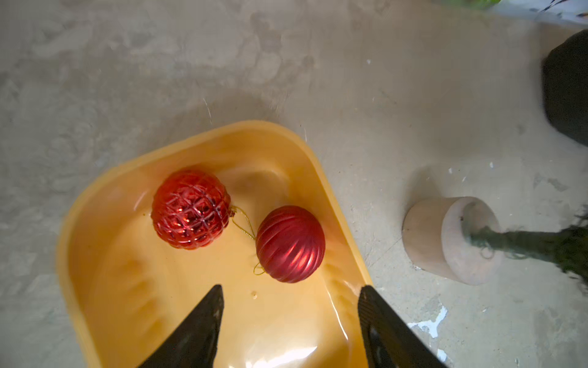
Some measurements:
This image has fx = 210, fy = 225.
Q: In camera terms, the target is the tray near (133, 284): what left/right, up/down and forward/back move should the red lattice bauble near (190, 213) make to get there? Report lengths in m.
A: 0.050 metres to the left; 0.052 metres down; 0.013 metres forward
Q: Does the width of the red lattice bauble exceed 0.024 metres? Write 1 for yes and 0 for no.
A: 1
